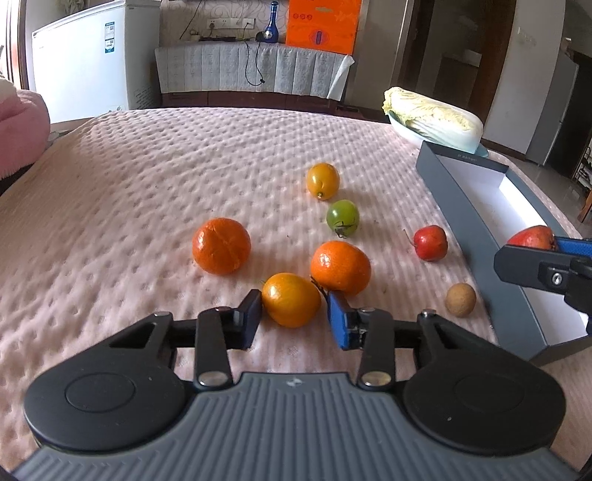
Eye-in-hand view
closer: the yellow fruit at [323, 181] or the cabbage at [433, 118]: The yellow fruit
the yellow-orange fruit at [291, 300] camera depth: 15.0 cm
estimated depth of the small red fruit at [430, 242]: 20.5 cm
nearer item, the brown longan at [460, 300] vs the green tomato at [342, 222]: The brown longan
pixel [404, 98] range from camera: 43.3 cm
